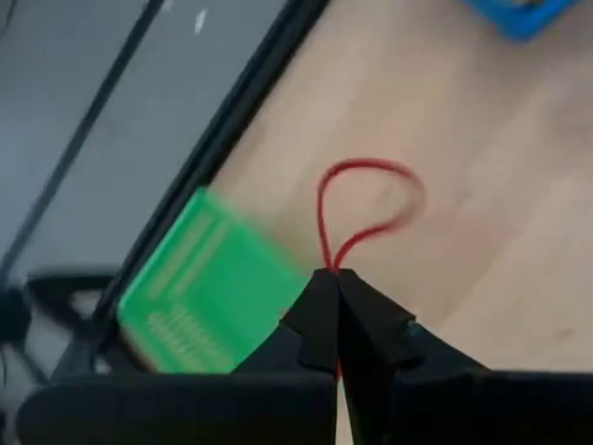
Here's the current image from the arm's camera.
Input: Depth estimate for the spot at pixel column 460, row 31, please. Answer in inches. Just the number.
Output: 10.6
Input: How far from the camera would you say the spot at pixel column 205, row 74 is, in inches? Just the number.
Output: 53.5
Input: The spot at pixel column 152, row 182 — depth, in inches? Just the number.
Output: 55.4
